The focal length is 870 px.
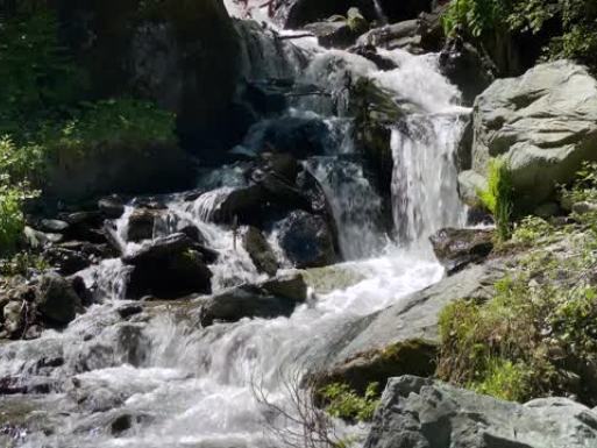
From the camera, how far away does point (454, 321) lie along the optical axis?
22.3ft

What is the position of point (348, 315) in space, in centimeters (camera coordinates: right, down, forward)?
(58, 106, 1004)

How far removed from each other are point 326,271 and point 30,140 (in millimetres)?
5709

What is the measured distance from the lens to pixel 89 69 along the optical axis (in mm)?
16393

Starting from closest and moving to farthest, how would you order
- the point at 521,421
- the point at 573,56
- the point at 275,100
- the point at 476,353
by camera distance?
the point at 521,421 → the point at 476,353 → the point at 573,56 → the point at 275,100

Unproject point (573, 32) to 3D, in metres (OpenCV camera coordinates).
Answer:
(3.47, -2.43, 11.04)

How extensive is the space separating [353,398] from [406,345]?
0.64m

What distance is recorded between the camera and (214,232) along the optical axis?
43.3ft

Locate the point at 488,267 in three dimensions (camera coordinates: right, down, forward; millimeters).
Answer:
(1725, 392, 7939)

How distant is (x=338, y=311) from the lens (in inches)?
410

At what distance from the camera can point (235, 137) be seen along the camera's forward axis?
17324 mm

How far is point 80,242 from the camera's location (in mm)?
12833

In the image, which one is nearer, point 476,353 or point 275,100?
point 476,353

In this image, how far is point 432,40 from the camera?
62.5 feet

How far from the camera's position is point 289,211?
13398mm

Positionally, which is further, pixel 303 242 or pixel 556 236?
pixel 303 242

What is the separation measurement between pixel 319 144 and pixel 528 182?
647cm

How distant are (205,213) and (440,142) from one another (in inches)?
154

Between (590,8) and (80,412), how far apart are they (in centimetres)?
764

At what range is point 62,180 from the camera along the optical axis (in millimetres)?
14268

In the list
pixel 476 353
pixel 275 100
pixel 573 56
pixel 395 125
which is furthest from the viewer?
pixel 275 100

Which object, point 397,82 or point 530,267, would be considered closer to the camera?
point 530,267

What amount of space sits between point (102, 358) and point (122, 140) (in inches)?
237
